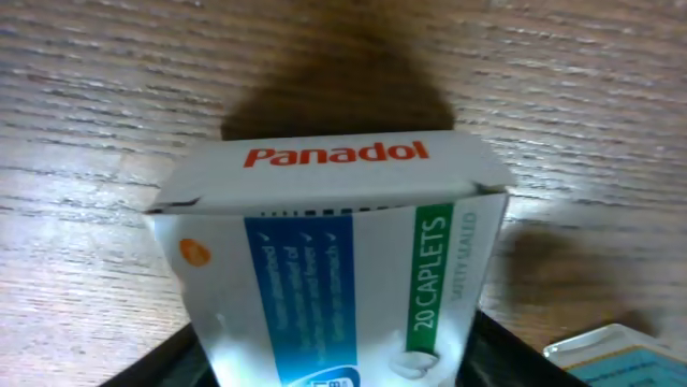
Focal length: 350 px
Using depth, how far is the spot at pixel <300, 60> from the Panadol box @ <321, 247>, in centimeters? Answer: 3.5
